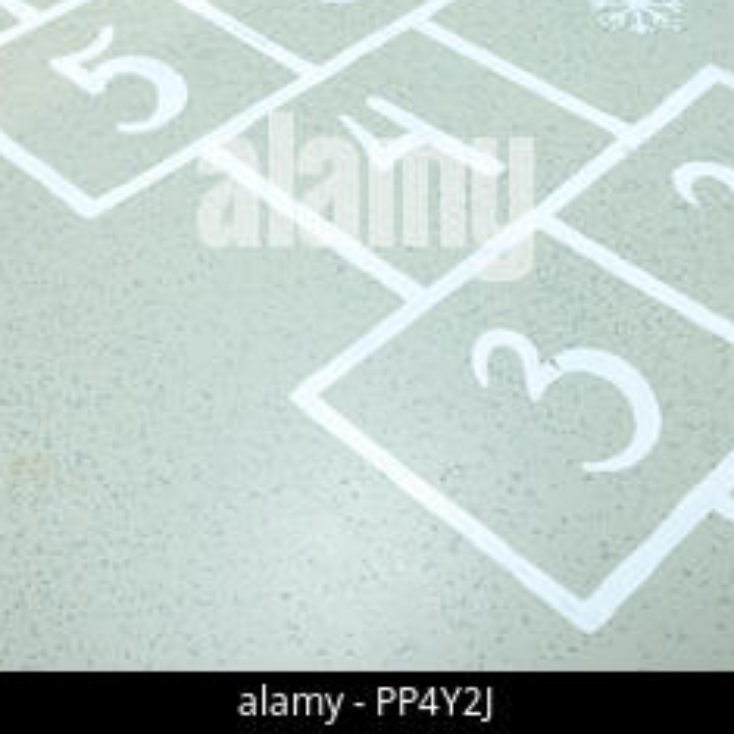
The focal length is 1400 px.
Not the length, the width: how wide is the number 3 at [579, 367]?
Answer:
0.13 m
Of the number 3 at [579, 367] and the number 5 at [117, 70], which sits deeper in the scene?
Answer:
the number 5
